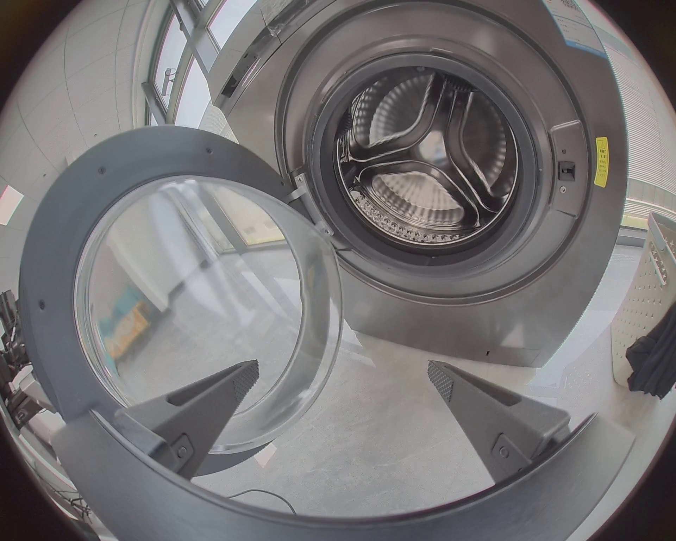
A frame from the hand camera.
Compute the depth difference, the drum seen at x=429, y=155 minus point x=307, y=102. (in centimetres)

20.1 centimeters

From the drum seen at x=429, y=155, how far is point x=475, y=312, in centimetres?

39.1 centimeters

What is the distance between the camera and point x=370, y=131, in centimetres?

44.1 centimeters

Between point x=436, y=252 and point x=307, y=102, how far is it, in centimetres?

31.7 centimeters

